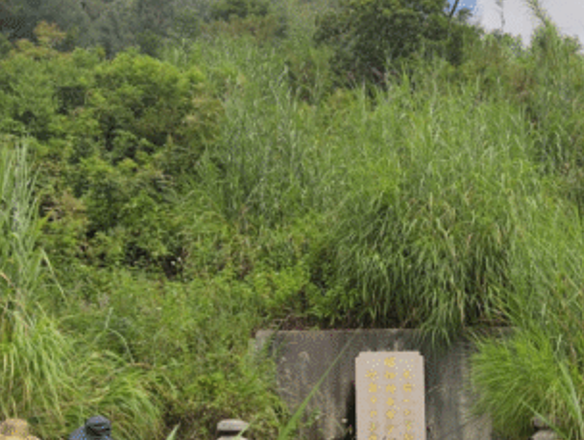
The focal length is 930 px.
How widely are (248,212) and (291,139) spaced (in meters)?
0.95

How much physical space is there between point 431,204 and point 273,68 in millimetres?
4702

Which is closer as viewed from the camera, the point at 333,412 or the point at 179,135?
the point at 333,412

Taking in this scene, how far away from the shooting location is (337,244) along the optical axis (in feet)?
25.3

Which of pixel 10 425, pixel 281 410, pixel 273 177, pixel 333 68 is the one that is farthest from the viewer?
pixel 333 68

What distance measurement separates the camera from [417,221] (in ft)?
23.8

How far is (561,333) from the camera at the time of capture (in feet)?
20.7

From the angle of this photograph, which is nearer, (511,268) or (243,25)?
(511,268)

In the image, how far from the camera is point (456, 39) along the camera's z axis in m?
11.3

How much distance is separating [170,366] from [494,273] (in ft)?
8.43

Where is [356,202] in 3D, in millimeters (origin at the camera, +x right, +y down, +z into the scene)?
(537, -138, 7641)

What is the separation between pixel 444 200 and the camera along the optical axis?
7.34m

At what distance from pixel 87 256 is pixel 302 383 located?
2.64 m

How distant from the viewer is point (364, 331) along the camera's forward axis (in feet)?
23.7

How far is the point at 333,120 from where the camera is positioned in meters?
10.0

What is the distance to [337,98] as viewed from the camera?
1081 cm

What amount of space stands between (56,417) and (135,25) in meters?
18.3

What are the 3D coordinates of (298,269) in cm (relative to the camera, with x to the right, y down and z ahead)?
(6, 41, 764)

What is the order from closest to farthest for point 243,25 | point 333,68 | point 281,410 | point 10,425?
1. point 10,425
2. point 281,410
3. point 333,68
4. point 243,25

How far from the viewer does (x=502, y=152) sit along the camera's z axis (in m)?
8.10

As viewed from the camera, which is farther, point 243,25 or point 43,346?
point 243,25

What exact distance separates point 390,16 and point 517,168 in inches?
156

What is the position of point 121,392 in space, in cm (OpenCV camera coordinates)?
(-108, 111, 597)
